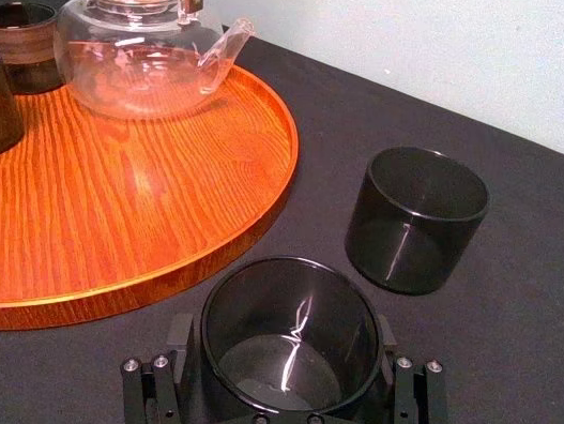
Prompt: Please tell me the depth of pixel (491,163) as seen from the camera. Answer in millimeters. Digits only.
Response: 360

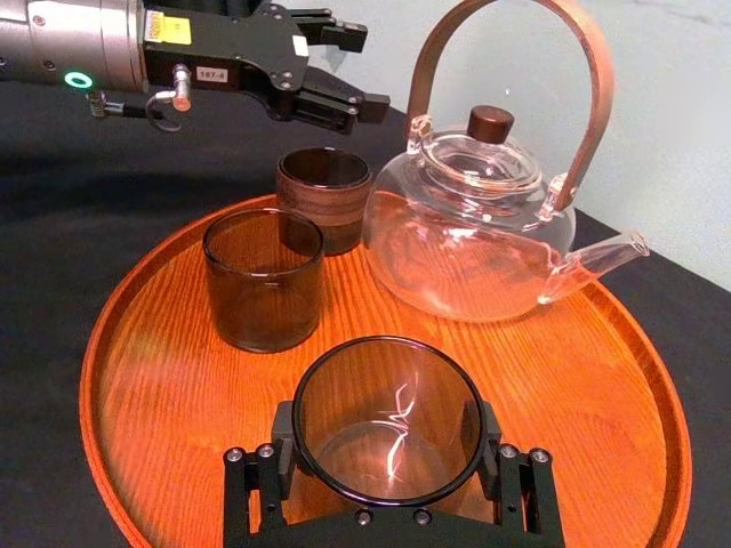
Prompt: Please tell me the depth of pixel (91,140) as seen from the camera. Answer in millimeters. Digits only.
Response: 469

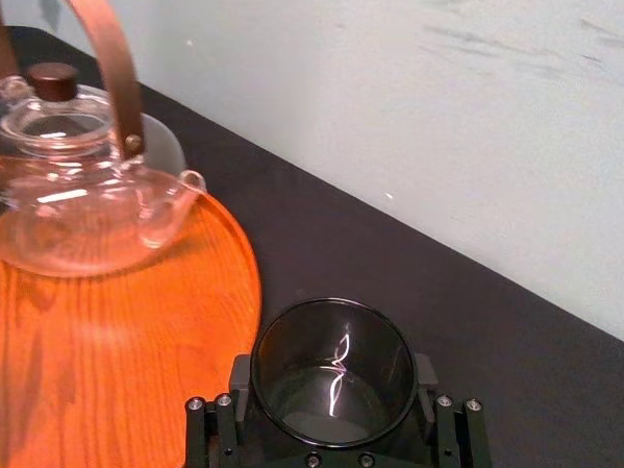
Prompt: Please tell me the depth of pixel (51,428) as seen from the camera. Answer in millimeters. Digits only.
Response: 205

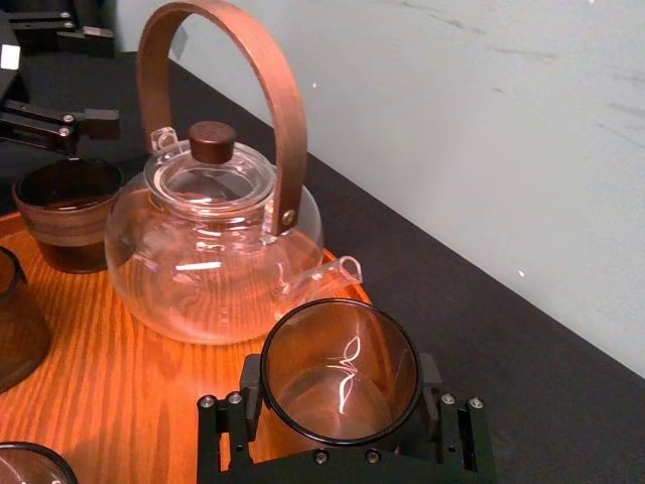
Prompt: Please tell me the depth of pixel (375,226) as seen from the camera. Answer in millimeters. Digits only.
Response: 397

